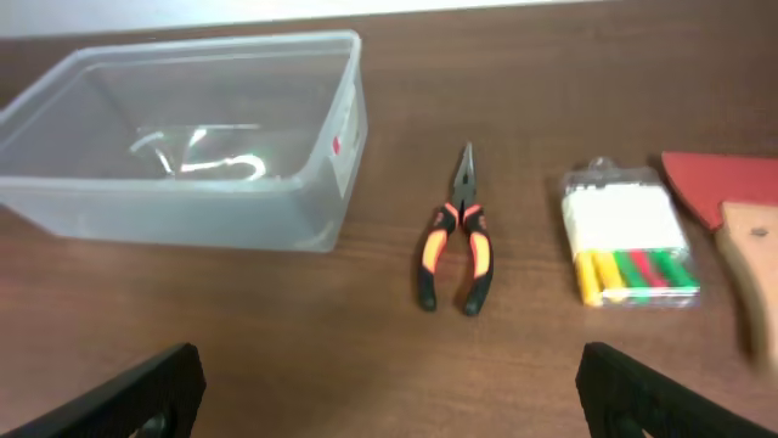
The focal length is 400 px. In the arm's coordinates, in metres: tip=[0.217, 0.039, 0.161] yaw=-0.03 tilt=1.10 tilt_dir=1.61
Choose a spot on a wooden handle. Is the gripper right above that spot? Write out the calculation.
Wooden handle: at (729, 219)
Where the gripper would land: below the picture
Gap right in the picture ≈ 0.226 m
Gap up in the picture ≈ 0.144 m
Picture right, in the arm's axes = (cos(yaw), sin(yaw)) = (cos(-0.03), sin(-0.03)) = (1.000, -0.030)
Picture up, in the arm's axes = (-sin(yaw), cos(yaw)) = (0.030, 1.000)
Move = gap right · picture right + gap up · picture up = 0.226 · (1.000, -0.030) + 0.144 · (0.030, 1.000) = (0.230, 0.137) m
New position = tip + move = (0.217, 0.039) + (0.230, 0.137) = (0.447, 0.176) m
Distance to move = √(0.230² + 0.137²) = 0.268 m
Lined up (within 0.02 m)? 0.268 ≥ 0.02, so no
